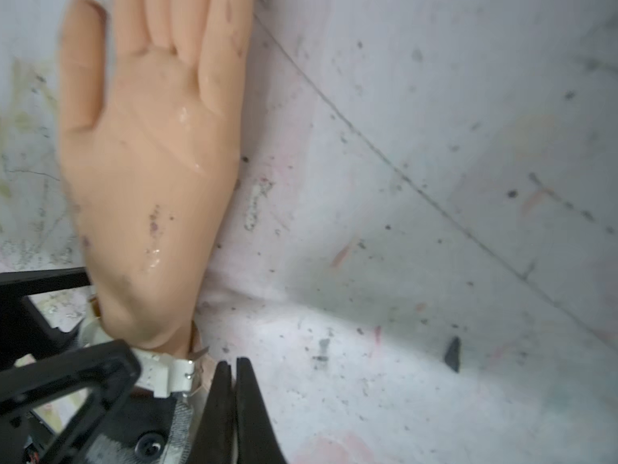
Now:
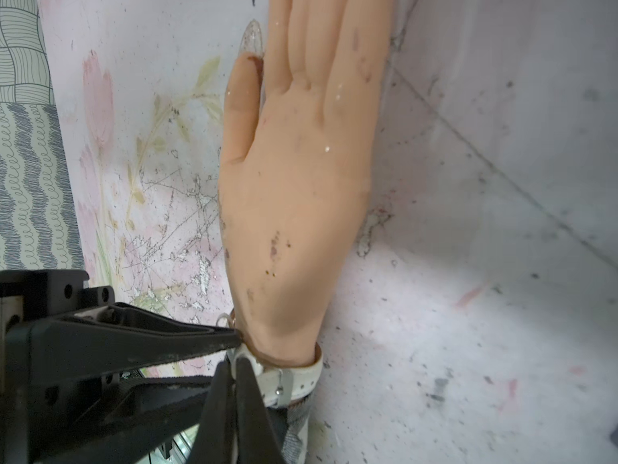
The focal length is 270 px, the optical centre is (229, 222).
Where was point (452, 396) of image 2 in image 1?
[334, 354]
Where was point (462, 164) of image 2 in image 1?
[328, 126]
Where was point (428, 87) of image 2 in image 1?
[295, 47]
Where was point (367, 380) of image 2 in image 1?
[264, 356]
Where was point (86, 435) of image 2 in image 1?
out of view
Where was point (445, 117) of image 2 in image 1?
[311, 78]
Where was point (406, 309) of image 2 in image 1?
[291, 277]
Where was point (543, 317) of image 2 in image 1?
[395, 264]
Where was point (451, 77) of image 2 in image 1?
[313, 37]
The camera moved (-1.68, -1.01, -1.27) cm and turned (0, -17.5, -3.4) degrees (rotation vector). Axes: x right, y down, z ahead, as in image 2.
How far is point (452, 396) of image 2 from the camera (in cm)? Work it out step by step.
In image 1: (334, 354)
Lens distortion: small, but non-square pixels can throw off triangulation
Depth ≈ 10.8 cm
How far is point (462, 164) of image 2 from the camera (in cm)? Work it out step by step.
In image 1: (328, 126)
Lens distortion: small, but non-square pixels can throw off triangulation
Depth ≈ 9.2 cm
